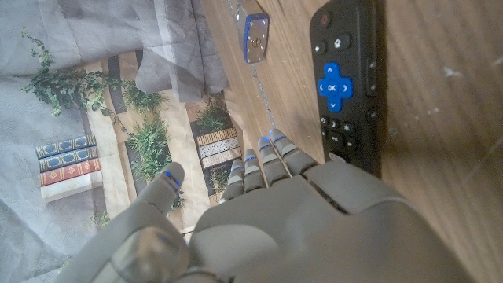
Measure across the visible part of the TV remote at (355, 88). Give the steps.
Physical size: about 3.7 cm
Edge pixels: (317, 92), (377, 86)
Apparent size = sqrt((377 - 317)^2 + (92 - 86)^2) = 60 px
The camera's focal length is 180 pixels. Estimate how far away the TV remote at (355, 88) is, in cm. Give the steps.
Distance from the camera = focal length * physical size / apparent size = 180 * 3.7 / 60 = 11.1 cm
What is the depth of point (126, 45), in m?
0.556
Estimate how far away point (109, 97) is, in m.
0.489
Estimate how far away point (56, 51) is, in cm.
52.9
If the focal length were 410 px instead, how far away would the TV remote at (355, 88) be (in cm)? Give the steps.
Distance from the camera = focal length * physical size / apparent size = 410 * 3.7 / 60 = 25.3 cm
